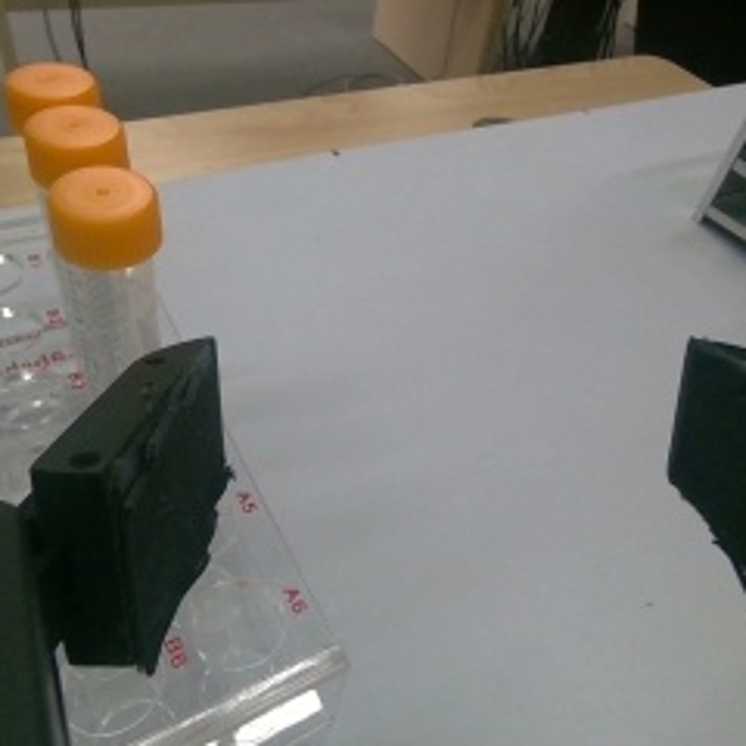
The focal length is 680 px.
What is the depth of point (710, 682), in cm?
20.8
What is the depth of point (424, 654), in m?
0.201
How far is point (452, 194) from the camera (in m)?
0.375
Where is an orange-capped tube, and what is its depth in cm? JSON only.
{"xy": [101, 203], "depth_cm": 13.1}
